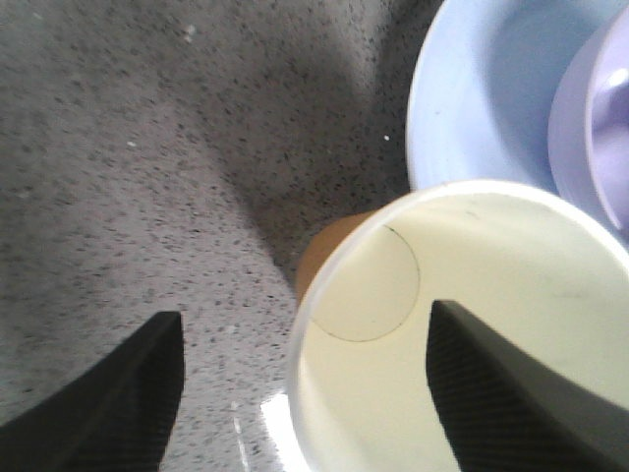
Compare pixel (465, 382) with pixel (292, 314): which one is closer to the camera? Answer: pixel (465, 382)
Please report the distance between the lens and pixel (494, 419). Report lengths in cm. Answer: about 8.5 centimeters
What's the range from the camera to pixel (70, 176)? Report lengths in cm. Answer: about 22.1 centimeters
What's the distance between pixel (321, 166) and pixel (465, 382)? Report lengths in cm. Answer: about 15.2 centimeters
Please estimate how far pixel (292, 314) lies from pixel (437, 70). Report lengths in cm. Answer: about 13.1 centimeters
